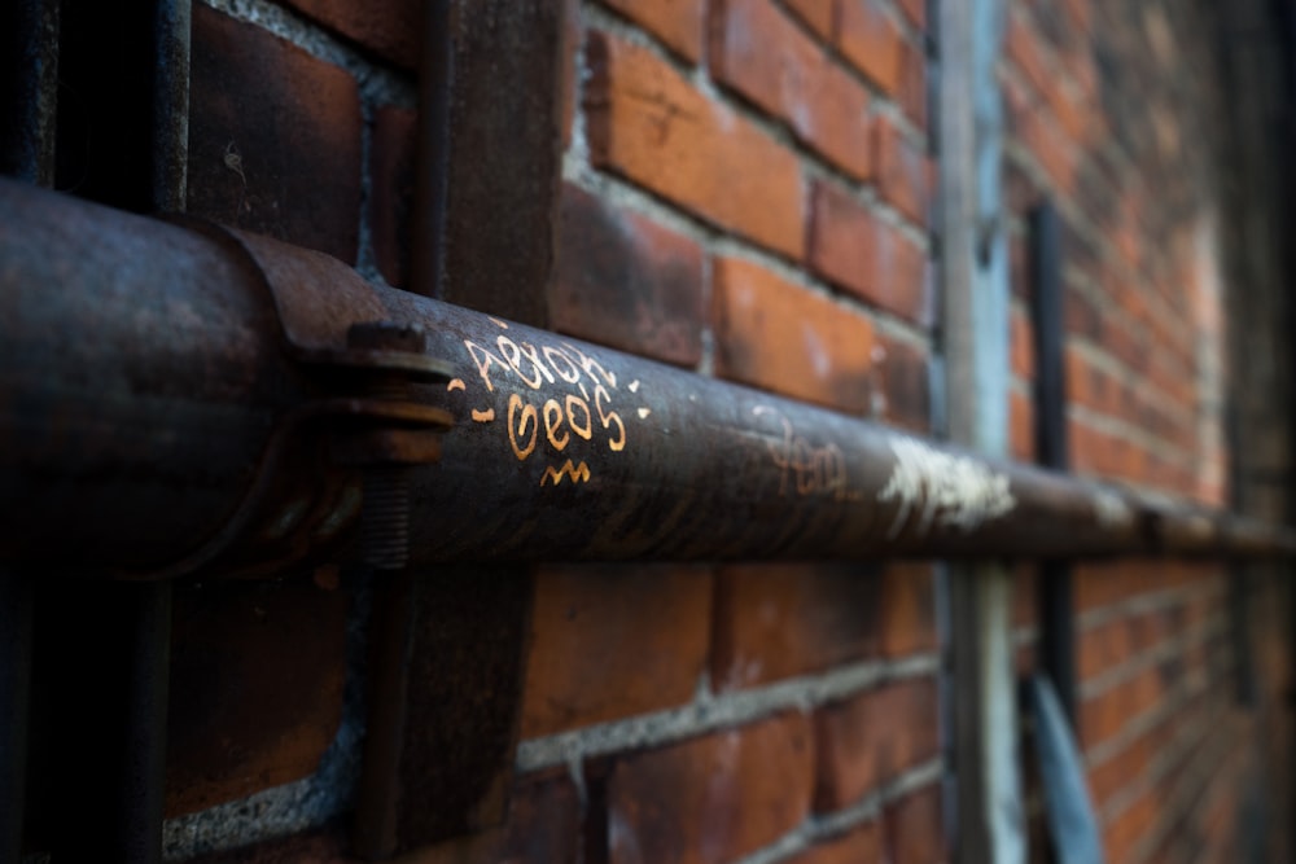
<question>I need the length of the metal bar at pixel <1053, 446>. Answer in mm.</question>
<answer>Roughly 517 millimetres.</answer>
<question>What does the bolt at pixel <388, 477> measure lengthwise? Answer in mm.</question>
<answer>Around 71 millimetres, longest side.</answer>
<question>which one closer to camera, the bolt at pixel <388, 477> or the metal bar at pixel <1053, 446>?</question>
<answer>The bolt is in front.</answer>
